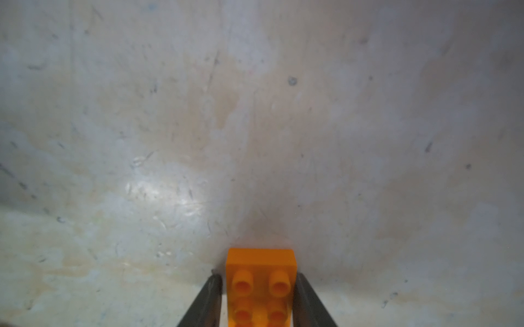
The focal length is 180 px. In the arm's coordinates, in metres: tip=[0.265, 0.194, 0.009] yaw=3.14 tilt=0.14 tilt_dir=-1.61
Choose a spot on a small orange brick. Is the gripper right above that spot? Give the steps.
Small orange brick: at (261, 282)
Going straight down, the gripper lands at: (259, 278)
Gap right in the image: about 0.001 m
Gap up in the image: about 0.011 m, ignoring height (the point only appears below the landing spot because of the viewpoint)
Image right, in the arm's axes = (cos(yaw), sin(yaw)) = (cos(3.14), sin(3.14)) = (-1.000, 0.002)
Image up, in the arm's axes = (-sin(yaw), cos(yaw)) = (-0.002, -1.000)
Move = gap right * image right + gap up * image up = 0.001 * (-1.000, 0.002) + 0.011 * (-0.002, -1.000) = (-0.001, -0.011) m
Goal = tip + move = (0.265, 0.194) + (-0.001, -0.011) = (0.264, 0.183) m
Length of the move = sqrt((-0.001)^2 + (-0.011)^2) = 0.011 m
Lined up (within 0.02 m)? 0.011 < 0.02, so yes
